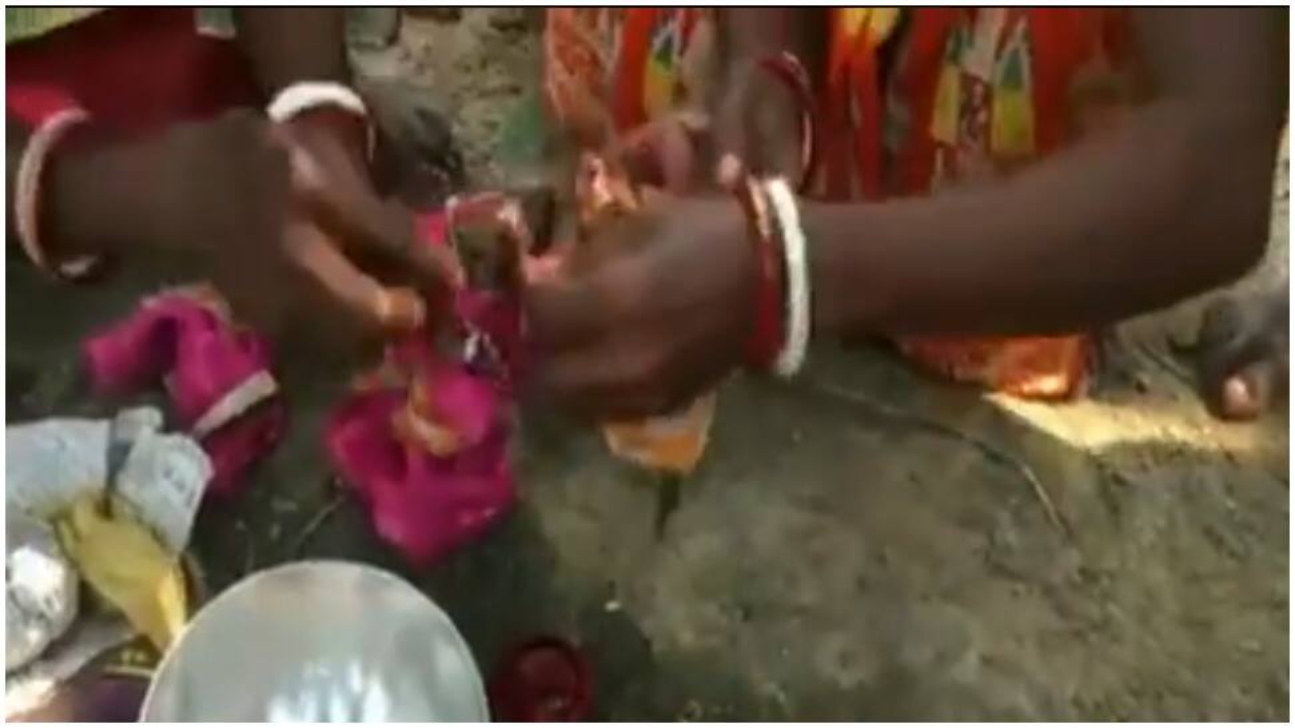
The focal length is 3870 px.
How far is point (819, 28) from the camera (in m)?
1.543
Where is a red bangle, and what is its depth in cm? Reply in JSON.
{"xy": [764, 277], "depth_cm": 131.2}
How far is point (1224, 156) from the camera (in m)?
1.331
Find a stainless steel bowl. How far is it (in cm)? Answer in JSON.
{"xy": [319, 652], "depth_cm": 142.9}
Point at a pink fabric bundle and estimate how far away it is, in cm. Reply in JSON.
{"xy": [455, 409], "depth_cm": 145.5}
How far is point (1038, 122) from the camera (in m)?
1.495
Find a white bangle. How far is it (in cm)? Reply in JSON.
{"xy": [793, 277], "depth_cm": 131.3}
